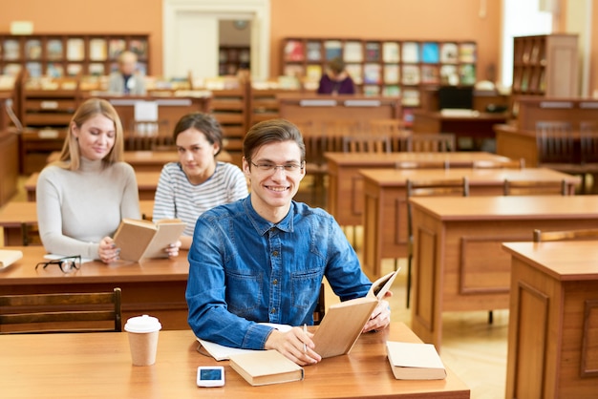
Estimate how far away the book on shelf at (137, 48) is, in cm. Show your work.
Edges: (138, 39), (138, 59)
Actual size: about 32.9 cm
Size in the image = 59 - 39 = 20 px
Focal length: about 840 px
Depth = focal length * actual size / size in the image = 840 * 32.9 / 20 = 1381.8 cm
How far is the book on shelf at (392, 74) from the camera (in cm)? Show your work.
Edges: (391, 64), (391, 84)
Actual size: about 34.2 cm
Size in the image = 84 - 64 = 20 px
Depth = focal length * actual size / size in the image = 840 * 34.2 / 20 = 1436.4 cm
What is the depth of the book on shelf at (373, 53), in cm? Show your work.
Edges: (372, 42), (372, 61)
Actual size: about 33.5 cm
Size in the image = 61 - 42 = 19 px
Depth = focal length * actual size / size in the image = 840 * 33.5 / 19 = 1481.1 cm
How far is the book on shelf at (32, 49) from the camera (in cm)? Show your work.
Edges: (33, 39), (33, 59)
Actual size: about 31.9 cm
Size in the image = 59 - 39 = 20 px
Depth = focal length * actual size / size in the image = 840 * 31.9 / 20 = 1339.8 cm
